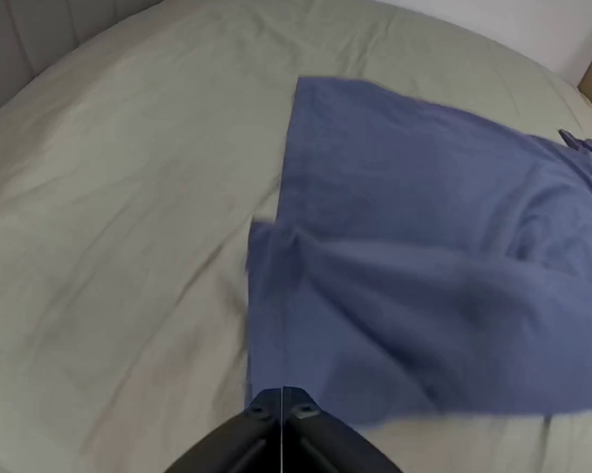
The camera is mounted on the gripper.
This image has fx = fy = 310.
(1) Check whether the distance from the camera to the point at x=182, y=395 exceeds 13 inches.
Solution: no
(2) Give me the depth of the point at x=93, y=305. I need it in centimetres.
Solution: 16.2 centimetres
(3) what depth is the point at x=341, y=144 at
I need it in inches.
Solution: 10.6 inches
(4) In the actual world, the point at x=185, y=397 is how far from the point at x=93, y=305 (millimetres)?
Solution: 85 millimetres
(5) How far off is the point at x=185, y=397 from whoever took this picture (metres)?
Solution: 0.138 metres
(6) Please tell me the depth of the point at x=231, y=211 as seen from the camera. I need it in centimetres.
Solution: 21.3 centimetres
